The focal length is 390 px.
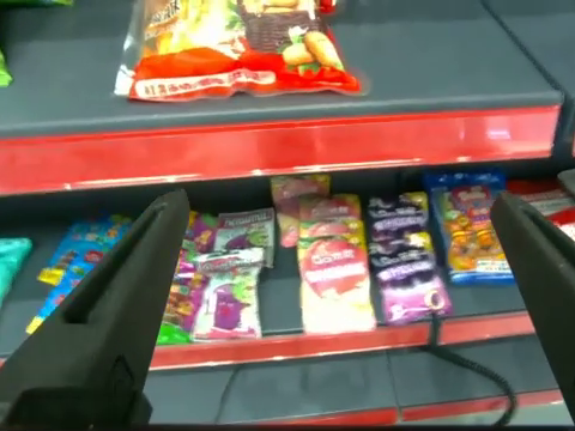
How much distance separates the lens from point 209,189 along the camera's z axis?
2.512 ft

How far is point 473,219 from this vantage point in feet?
2.25

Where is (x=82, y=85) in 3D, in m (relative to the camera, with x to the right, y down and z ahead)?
(-0.166, -0.105, 0.333)

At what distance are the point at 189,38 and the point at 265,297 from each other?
447mm

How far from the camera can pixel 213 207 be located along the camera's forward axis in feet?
2.56

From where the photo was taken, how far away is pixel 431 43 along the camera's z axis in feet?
1.16

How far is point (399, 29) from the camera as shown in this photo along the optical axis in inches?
14.78

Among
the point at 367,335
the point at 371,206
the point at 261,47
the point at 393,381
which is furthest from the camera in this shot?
the point at 393,381

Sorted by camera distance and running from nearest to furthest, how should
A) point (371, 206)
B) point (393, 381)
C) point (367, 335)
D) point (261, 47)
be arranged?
point (261, 47)
point (367, 335)
point (371, 206)
point (393, 381)

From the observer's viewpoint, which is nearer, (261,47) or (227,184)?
(261,47)

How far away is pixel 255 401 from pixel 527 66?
86.0 centimetres

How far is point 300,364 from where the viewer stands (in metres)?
0.95

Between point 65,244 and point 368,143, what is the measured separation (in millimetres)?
626

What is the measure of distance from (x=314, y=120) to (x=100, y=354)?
0.24m

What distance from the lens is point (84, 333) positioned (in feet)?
0.26

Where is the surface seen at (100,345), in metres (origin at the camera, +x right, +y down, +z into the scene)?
(-0.035, 0.024, 0.075)

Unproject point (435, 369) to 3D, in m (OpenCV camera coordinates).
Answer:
(0.363, 0.379, 0.940)

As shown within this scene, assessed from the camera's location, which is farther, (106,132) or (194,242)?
(194,242)

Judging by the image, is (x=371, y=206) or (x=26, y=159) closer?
(x=26, y=159)

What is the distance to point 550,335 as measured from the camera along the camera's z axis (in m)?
0.09

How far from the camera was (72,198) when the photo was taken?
787 millimetres

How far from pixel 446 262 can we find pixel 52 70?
592 mm

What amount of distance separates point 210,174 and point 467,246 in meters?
0.52
